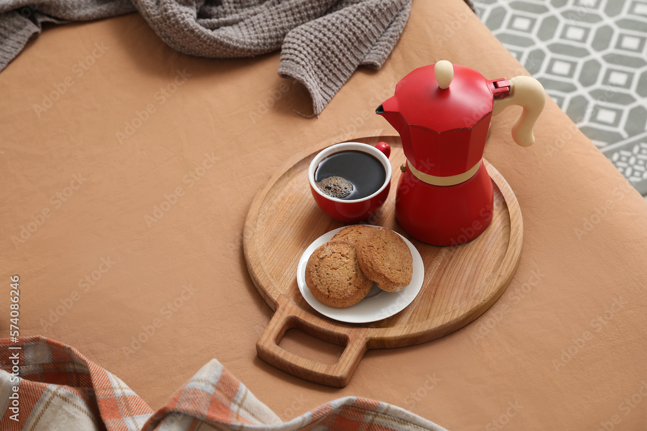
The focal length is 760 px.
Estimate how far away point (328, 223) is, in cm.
84.6
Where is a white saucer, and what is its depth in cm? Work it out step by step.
Location: (374, 297)
Edges: (297, 283), (415, 294)
Size in pixels = sqrt((415 - 297)^2 + (294 - 283)^2) = 119 px
Actual size: about 12.0 cm
Distance = focal length * actual size / size in pixels = 760 * 12.0 / 119 = 76.6 cm
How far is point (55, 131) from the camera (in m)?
0.991
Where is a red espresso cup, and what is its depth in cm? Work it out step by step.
Location: (352, 205)
Edges: (331, 216), (380, 142)
Size in pixels = sqrt((380 - 331)^2 + (216 - 142)^2) = 89 px
Actual size: about 9.5 cm
Distance = focal length * actual size / size in pixels = 760 * 9.5 / 89 = 81.1 cm
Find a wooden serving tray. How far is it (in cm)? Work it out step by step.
Location: (414, 324)
Edges: (249, 269), (515, 267)
Size in pixels = sqrt((515 - 249)^2 + (269 - 267)^2) = 266 px
Actual size: about 28.0 cm
Distance = focal length * actual size / size in pixels = 760 * 28.0 / 266 = 80.0 cm
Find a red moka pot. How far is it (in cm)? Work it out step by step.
Location: (452, 147)
Edges: (426, 242), (473, 69)
Size in pixels = sqrt((473 - 426)^2 + (242 - 69)^2) = 179 px
Actual size: about 17.3 cm
Distance = focal length * actual size / size in pixels = 760 * 17.3 / 179 = 73.5 cm
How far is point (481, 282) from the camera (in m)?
0.785
